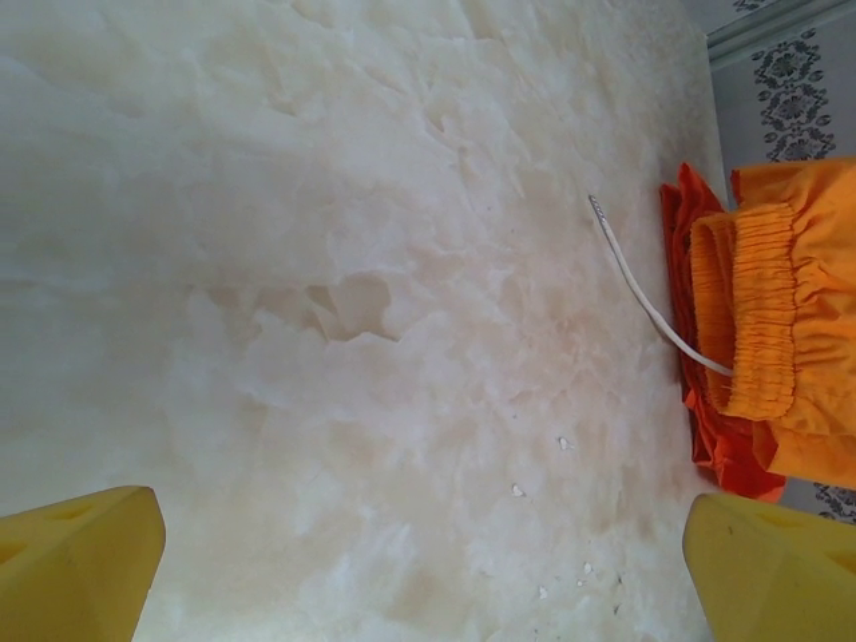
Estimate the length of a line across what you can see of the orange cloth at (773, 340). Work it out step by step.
Real size ~ 23.1 cm
Endpoints: (773, 165), (773, 471)
Size in the image = 471 - 165 = 306 px
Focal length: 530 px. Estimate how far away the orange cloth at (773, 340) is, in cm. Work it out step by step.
Depth = focal length * real size / size in the image = 530 * 23.1 / 306 = 40.0 cm
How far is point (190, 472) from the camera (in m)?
0.150
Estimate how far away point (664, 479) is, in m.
0.388
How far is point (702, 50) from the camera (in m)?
0.663
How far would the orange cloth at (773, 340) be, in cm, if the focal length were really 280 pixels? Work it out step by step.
Depth = focal length * real size / size in the image = 280 * 23.1 / 306 = 21.1 cm
